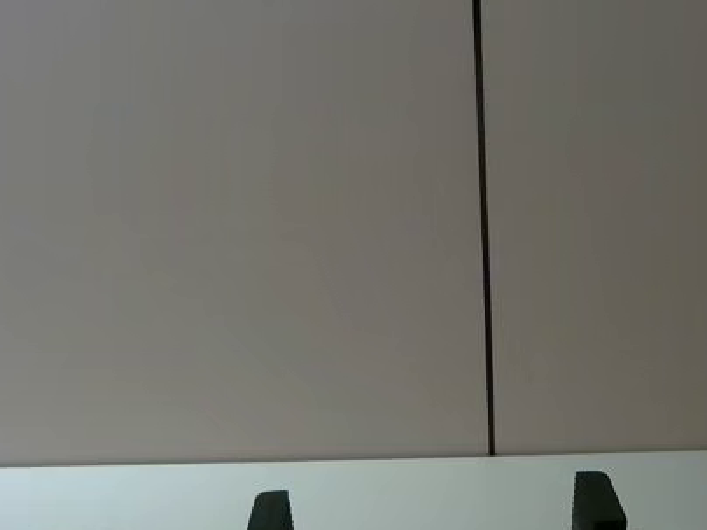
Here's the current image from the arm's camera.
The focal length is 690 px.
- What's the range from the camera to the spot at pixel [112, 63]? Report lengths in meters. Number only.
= 0.42
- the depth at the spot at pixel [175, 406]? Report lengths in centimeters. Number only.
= 51
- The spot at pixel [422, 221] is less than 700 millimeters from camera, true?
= Yes.
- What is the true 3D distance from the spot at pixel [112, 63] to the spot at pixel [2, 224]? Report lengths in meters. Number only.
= 0.14
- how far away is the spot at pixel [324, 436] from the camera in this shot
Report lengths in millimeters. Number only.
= 507
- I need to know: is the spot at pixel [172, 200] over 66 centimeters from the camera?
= No.
